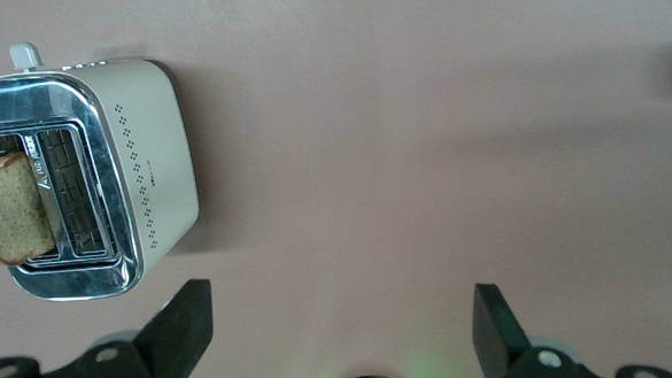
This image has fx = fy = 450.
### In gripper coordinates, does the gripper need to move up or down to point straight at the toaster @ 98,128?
up

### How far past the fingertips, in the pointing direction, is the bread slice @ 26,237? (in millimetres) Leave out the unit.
283

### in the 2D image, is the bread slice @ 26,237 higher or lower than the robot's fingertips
higher

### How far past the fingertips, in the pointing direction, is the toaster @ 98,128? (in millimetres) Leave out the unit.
279

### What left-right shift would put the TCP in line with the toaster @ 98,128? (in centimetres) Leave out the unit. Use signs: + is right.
-26.1

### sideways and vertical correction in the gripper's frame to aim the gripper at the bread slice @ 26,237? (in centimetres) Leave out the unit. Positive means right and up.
(-34.3, -6.3)

